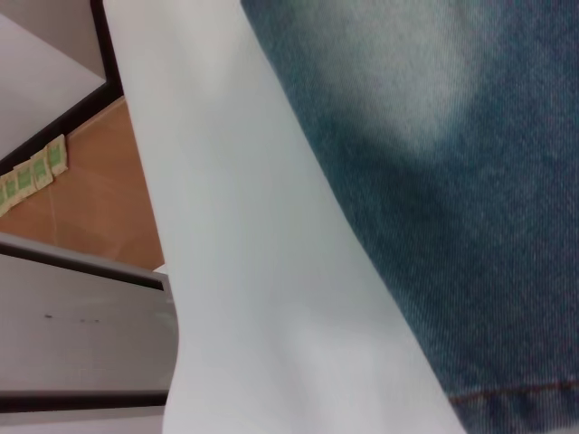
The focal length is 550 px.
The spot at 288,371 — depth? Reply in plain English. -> It's about 25.3cm away.
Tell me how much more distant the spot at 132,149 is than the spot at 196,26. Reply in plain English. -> 107.7cm behind.
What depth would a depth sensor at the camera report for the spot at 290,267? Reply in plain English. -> 26.4cm, roughly.
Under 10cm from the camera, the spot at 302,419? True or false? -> false
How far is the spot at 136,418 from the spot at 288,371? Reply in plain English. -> Close to 39.2cm.
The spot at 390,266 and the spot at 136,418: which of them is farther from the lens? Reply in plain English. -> I'd go with the spot at 136,418.
